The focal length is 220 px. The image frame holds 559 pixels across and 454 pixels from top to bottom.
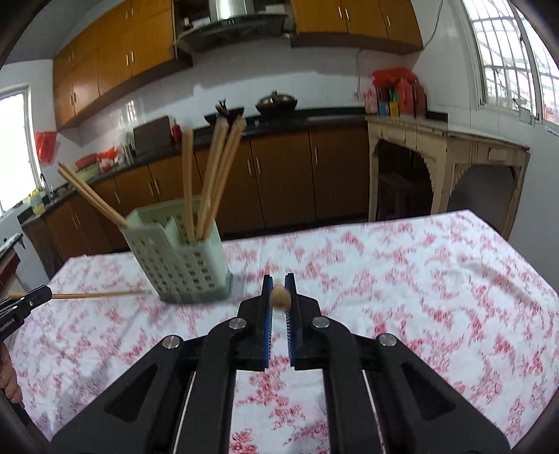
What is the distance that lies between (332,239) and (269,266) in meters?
0.132

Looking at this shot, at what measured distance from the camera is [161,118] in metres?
1.612

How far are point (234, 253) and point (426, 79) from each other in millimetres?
2105

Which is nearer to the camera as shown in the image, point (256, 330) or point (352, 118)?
point (256, 330)

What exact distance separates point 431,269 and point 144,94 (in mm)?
2411

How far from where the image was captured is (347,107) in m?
1.680

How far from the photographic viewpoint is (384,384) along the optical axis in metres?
0.049

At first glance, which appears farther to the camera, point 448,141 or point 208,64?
point 208,64

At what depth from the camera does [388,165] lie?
134.4 centimetres

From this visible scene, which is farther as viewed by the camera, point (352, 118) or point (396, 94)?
point (396, 94)

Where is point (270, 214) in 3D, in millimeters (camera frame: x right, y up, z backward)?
(-63, 91, -1575)

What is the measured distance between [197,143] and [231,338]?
1483 millimetres

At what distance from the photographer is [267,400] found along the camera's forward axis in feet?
0.555

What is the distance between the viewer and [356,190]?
1.503 meters

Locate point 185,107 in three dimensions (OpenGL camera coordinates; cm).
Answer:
(-85.5, 109.1, -162.1)

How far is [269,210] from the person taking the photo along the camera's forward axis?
5.101 ft

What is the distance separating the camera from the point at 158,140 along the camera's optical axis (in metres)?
1.678

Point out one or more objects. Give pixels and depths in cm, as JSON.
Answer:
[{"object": "cream wooden side table", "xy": [447, 153], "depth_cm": 55.8}]
